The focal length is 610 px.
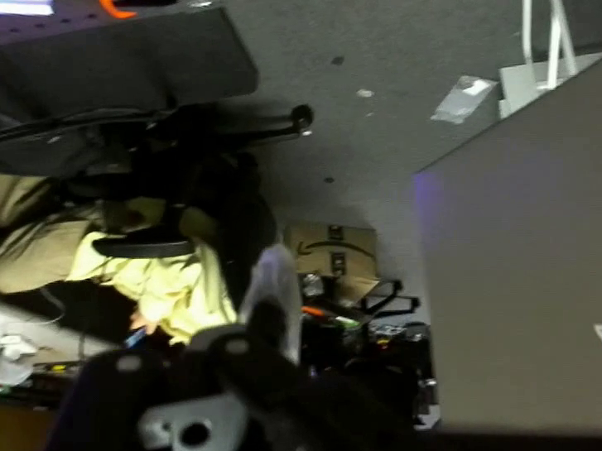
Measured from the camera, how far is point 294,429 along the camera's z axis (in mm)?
90

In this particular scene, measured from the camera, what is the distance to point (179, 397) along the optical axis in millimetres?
111

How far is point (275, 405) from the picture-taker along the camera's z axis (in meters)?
0.094

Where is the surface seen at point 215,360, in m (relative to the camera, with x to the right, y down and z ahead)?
(-0.016, 0.025, 0.112)

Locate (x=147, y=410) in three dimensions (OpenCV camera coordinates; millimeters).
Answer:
(-25, 30, 100)

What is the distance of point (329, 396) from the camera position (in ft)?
0.303

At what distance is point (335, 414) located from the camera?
0.088 metres

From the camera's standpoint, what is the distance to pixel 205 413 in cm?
11.2

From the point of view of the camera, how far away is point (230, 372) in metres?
0.108

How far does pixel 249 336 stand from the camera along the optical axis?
4.66 inches

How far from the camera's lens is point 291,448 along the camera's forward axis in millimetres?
93

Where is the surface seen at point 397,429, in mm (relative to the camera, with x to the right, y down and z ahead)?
(14, 29, 85)
